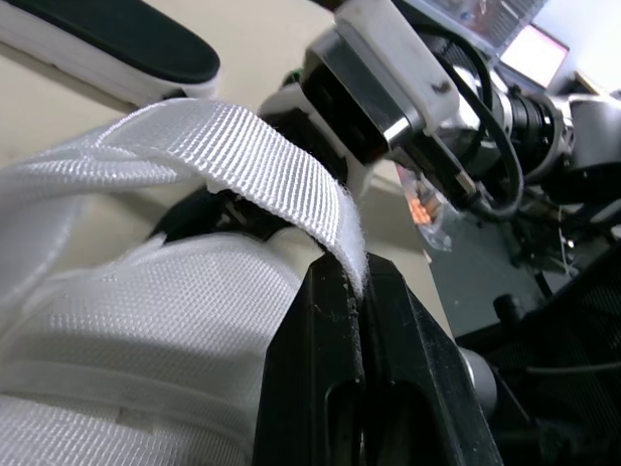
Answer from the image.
Where along the depth axis is point (x=141, y=111), counting from the camera? No need to be exact. Spell it out.
Nine centimetres
How far back from the loose white webbing strap at pixel (x=251, y=159) is point (x=151, y=259) along the optical axis? No need to be exact. Spell it out.
Four centimetres
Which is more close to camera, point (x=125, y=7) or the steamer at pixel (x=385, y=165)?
Not visible
Is point (x=482, y=436) further away from the camera than point (x=412, y=40)? Yes or no?
No
